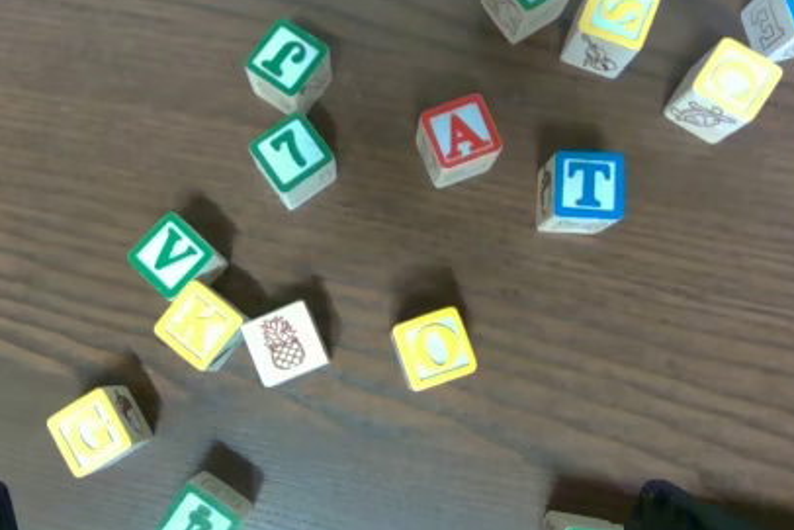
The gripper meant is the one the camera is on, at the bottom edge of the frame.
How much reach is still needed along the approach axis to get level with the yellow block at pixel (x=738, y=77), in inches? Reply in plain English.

Approximately 8.8 in.

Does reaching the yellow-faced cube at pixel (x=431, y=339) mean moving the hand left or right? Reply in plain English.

Looks like right.

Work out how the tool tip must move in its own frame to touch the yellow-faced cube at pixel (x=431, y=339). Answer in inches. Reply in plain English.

Using the gripper's own axes, the move from the fingertips to the yellow-faced cube at pixel (x=431, y=339) is 2.0 in to the right, 2.6 in down and 6.6 in forward.

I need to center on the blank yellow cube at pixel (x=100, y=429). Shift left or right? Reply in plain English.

Left, judging by the image.

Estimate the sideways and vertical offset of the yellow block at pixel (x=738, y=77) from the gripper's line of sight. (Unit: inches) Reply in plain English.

Slide 7.4 in to the right and 1.4 in up.

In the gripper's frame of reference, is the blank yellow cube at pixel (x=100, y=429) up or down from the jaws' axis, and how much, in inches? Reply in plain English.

The up/down move of the end effector in its own frame that lines it up with the blank yellow cube at pixel (x=100, y=429) is 4.1 in down.

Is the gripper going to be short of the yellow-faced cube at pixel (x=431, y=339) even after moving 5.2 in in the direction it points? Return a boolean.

true

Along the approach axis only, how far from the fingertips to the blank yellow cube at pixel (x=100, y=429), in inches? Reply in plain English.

6.1 in forward.

